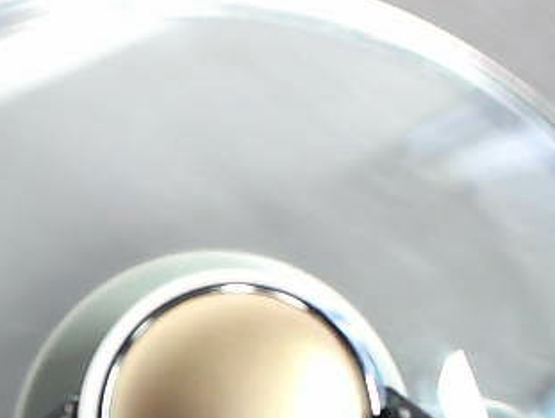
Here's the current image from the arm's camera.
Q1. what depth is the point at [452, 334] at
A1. Its depth is about 547 mm.

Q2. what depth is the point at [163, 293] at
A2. Its depth is about 113 mm.

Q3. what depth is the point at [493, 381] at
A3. Its depth is about 527 mm.

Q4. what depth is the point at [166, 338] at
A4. Its depth is about 109 mm.

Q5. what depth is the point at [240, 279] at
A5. Its depth is about 116 mm.

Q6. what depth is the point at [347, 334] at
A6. Its depth is about 113 mm.

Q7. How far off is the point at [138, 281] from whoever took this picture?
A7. Estimated at 144 mm.

